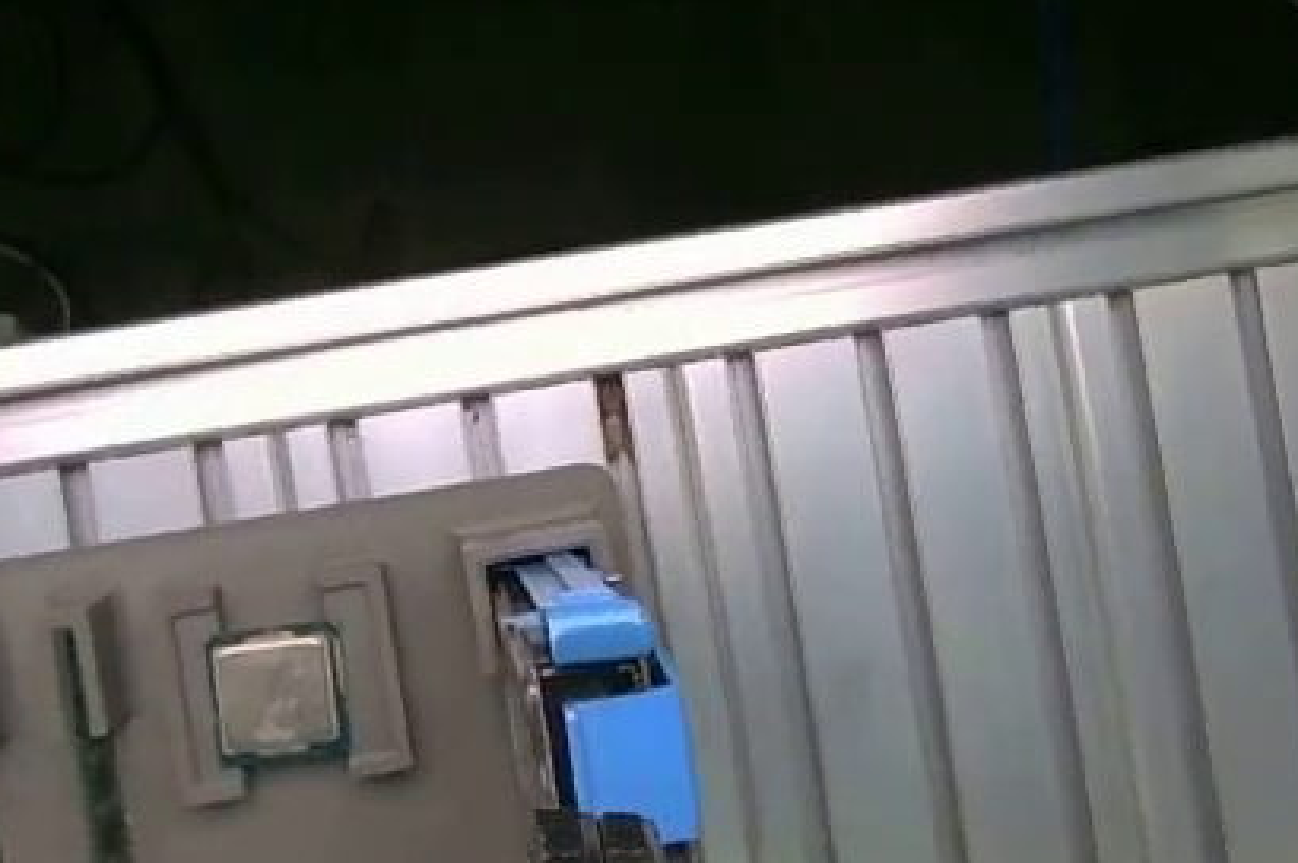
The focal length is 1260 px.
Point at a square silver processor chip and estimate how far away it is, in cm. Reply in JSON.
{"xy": [277, 686], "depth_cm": 34.6}
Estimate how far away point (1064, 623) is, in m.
0.379
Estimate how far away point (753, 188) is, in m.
1.219
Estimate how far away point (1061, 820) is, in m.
0.378
